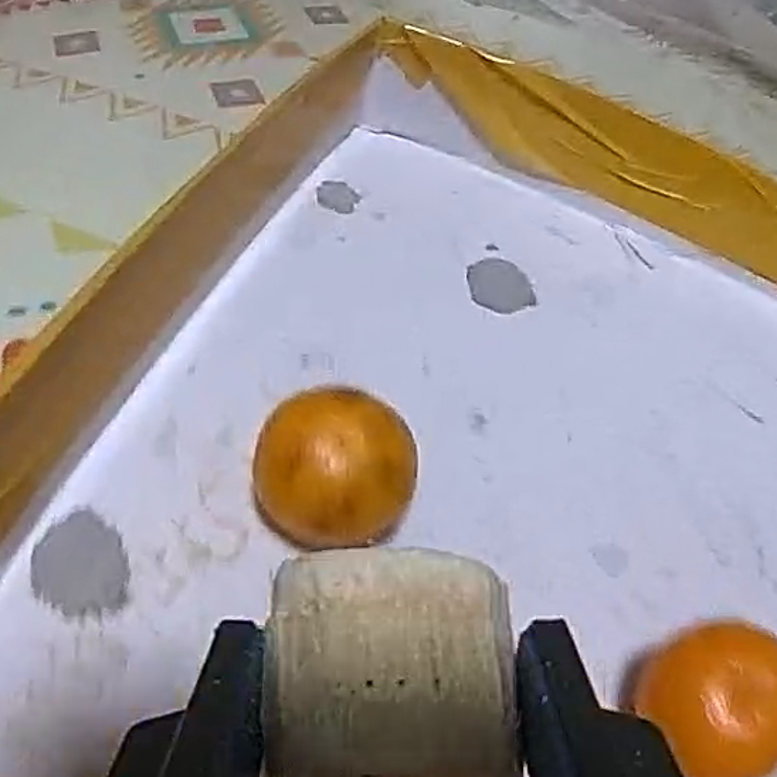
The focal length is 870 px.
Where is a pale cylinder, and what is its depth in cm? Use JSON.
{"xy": [392, 674], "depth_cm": 10.5}
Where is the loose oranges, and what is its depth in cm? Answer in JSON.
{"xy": [335, 468], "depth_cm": 16.8}
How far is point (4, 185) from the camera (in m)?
0.24
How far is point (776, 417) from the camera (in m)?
0.25
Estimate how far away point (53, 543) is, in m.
0.17
